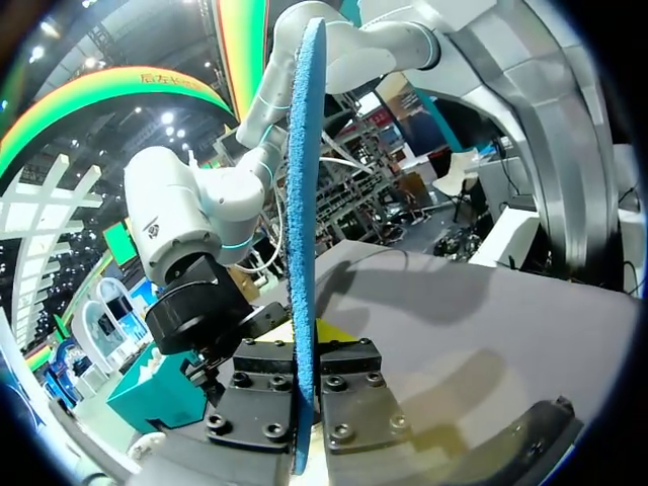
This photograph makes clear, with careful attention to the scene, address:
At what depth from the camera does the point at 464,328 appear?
0.22m

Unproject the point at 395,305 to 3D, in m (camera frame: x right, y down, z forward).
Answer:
(0.144, 0.115, 0.362)

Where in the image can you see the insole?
(305, 254)

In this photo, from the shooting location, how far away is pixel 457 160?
66.44 inches

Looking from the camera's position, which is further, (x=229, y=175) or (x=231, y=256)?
(x=231, y=256)

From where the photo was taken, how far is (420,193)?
2840 mm

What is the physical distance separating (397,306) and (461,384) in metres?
0.20

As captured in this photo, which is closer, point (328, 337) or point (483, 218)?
point (328, 337)

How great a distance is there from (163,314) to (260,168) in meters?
0.45

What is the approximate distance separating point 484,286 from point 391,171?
265.7 centimetres

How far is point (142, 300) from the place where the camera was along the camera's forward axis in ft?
15.70

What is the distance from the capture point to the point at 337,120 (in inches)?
91.45

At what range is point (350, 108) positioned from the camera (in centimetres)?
219.7

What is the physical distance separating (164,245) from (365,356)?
0.18 metres

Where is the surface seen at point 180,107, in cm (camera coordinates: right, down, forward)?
(-324.8, -321.8, 361.1)

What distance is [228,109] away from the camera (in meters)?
4.62

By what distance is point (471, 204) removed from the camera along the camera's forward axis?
1.93m

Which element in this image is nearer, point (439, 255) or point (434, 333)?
point (434, 333)
